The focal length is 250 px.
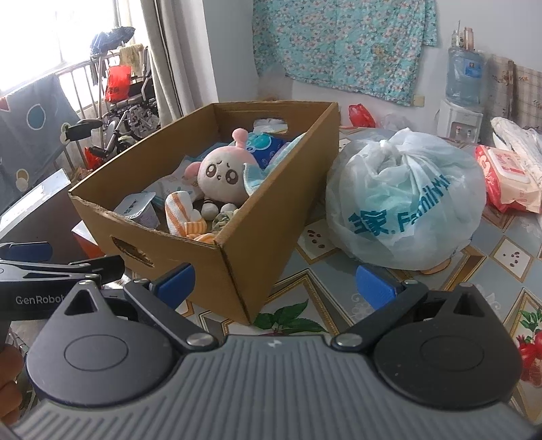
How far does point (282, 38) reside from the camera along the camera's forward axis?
5.152 feet

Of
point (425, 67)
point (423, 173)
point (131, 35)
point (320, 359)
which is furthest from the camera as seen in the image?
point (131, 35)

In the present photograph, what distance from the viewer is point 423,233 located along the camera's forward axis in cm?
21.2

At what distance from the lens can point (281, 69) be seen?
173.3 cm

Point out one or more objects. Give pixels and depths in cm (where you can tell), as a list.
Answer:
- orange-striped sock (181,213)
- tied white plastic bag (403,202): 21.1 cm
- water dispenser (464,97)
- pink plush toy (222,179): 31.8 cm
- open cardboard box (257,244)

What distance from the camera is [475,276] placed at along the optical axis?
8.50 inches

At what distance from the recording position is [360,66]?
4.904ft

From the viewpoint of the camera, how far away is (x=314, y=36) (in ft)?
4.86

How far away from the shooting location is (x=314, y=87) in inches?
68.34

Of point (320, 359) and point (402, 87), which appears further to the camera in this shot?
point (402, 87)

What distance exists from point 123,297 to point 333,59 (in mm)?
1893

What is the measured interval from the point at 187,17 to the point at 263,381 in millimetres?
1783

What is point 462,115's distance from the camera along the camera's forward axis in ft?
3.85

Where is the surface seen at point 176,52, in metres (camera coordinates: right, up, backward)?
(-0.635, 1.009, -1.301)

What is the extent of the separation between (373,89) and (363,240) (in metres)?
1.71

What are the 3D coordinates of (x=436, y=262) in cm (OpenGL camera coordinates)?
(16.7, -5.6, -21.9)

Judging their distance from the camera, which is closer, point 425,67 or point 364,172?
point 364,172

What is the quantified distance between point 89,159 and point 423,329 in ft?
7.11
